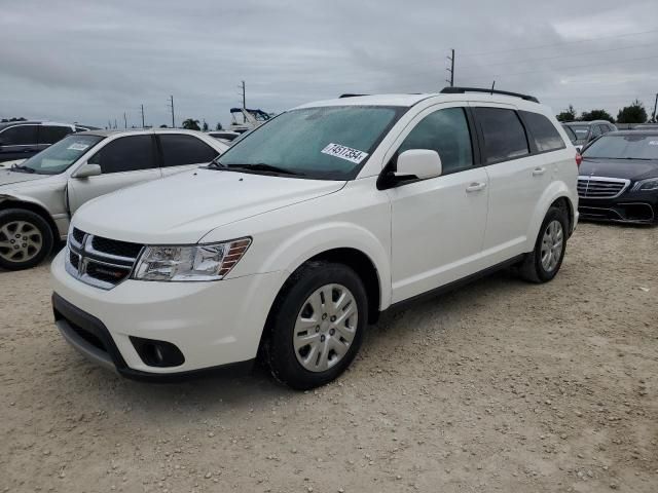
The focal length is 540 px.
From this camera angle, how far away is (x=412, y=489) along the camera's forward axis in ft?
8.05

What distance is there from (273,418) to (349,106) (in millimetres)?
2318

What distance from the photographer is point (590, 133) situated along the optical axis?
15.7m

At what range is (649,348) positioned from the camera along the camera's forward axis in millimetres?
3867

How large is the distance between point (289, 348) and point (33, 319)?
8.73 feet

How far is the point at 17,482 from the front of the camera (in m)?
2.50

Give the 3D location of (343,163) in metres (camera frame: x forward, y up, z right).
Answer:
(3.48, 0.53, 0.10)

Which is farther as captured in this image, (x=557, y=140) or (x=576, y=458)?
(x=557, y=140)

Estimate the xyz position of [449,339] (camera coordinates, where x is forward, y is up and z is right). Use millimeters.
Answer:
(4055, -693, 899)

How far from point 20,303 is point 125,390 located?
227 cm

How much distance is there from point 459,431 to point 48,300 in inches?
154

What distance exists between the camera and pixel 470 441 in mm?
2797

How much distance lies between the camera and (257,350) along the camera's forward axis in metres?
2.95

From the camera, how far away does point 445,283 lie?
4035mm

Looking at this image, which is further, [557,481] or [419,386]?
[419,386]

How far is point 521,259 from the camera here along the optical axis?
4.95 metres

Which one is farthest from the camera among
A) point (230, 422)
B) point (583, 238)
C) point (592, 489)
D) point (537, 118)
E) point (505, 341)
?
point (583, 238)

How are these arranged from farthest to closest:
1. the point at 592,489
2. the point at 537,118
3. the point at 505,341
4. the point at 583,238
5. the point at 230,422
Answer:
the point at 583,238, the point at 537,118, the point at 505,341, the point at 230,422, the point at 592,489

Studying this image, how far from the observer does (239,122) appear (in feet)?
90.9

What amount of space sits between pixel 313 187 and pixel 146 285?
43.7 inches

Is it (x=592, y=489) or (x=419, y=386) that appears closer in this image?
(x=592, y=489)

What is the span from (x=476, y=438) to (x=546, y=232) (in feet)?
9.34

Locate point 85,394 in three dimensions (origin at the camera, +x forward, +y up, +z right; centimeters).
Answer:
(325, -89, -145)
